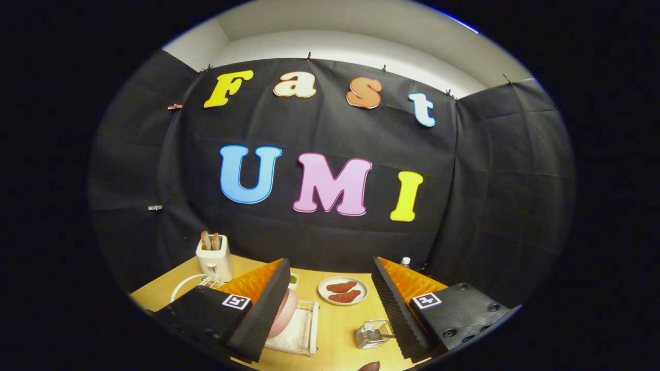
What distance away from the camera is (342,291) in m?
0.548

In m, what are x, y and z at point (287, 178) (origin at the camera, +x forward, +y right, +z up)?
(0.748, -0.211, 0.073)

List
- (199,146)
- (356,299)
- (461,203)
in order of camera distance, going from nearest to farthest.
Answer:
(356,299) < (199,146) < (461,203)

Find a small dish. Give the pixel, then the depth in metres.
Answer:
(343, 291), 0.549 metres

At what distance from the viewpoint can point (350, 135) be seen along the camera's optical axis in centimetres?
76.0

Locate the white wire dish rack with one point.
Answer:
[303,329]

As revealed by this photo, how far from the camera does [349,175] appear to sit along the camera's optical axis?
2.567ft

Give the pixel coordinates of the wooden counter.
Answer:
[337,319]

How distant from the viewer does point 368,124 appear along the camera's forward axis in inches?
30.10

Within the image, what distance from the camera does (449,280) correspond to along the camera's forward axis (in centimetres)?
74.0

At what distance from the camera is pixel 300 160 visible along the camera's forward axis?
74.5 cm

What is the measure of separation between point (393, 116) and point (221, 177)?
95.3 centimetres

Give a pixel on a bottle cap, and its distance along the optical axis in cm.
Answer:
[405,261], 53.4 cm

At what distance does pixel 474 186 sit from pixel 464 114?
0.557 metres

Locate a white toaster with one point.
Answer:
[214, 258]

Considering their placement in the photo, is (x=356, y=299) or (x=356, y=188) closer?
(x=356, y=299)

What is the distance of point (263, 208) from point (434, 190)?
0.935m

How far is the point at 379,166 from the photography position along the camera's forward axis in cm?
79.7

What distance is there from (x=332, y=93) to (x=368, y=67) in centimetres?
35.4

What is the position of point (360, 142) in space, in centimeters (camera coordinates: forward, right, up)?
(77.1, 12.7, 27.4)

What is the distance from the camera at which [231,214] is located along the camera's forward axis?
0.726 m
